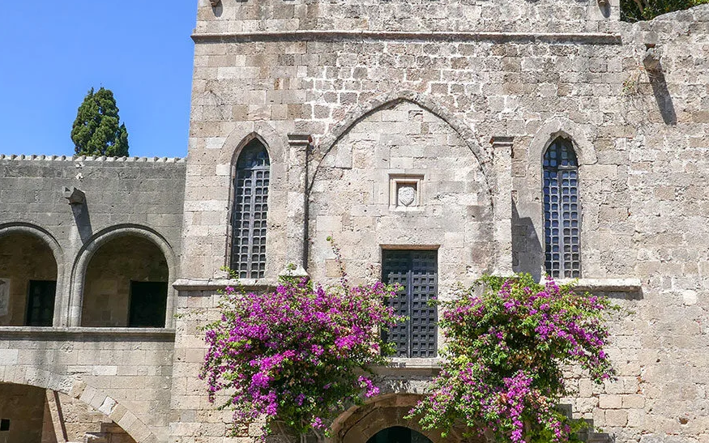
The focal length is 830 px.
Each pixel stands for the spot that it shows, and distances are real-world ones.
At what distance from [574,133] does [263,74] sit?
18.8ft

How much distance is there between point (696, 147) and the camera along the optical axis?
47.1ft

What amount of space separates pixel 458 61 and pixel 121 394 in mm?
8667

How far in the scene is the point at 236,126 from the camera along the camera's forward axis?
1523 centimetres

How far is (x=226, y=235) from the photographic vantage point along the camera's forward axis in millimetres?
14799

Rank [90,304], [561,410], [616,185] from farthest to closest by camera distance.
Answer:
[90,304] → [616,185] → [561,410]

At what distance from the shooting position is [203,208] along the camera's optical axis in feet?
49.1

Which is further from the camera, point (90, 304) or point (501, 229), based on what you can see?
point (90, 304)

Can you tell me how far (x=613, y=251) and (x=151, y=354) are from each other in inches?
339

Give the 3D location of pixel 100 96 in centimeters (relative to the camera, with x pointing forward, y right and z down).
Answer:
(2858, -842, -415)

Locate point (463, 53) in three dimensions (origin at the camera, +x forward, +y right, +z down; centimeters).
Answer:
(1504, 200, -307)

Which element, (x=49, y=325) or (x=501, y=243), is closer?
(x=501, y=243)

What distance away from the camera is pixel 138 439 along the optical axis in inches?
606

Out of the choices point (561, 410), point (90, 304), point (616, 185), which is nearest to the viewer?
point (561, 410)

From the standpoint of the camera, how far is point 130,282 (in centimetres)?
1816

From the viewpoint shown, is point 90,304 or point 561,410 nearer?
point 561,410

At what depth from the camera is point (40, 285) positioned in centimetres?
1863

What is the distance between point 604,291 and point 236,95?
743 centimetres

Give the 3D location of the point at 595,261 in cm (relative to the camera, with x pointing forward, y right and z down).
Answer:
(1407, 417, 70)

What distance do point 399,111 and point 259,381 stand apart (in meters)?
5.58

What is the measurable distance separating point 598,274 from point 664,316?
1.33 meters

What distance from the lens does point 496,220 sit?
13.8m

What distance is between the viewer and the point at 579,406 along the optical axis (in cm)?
1359
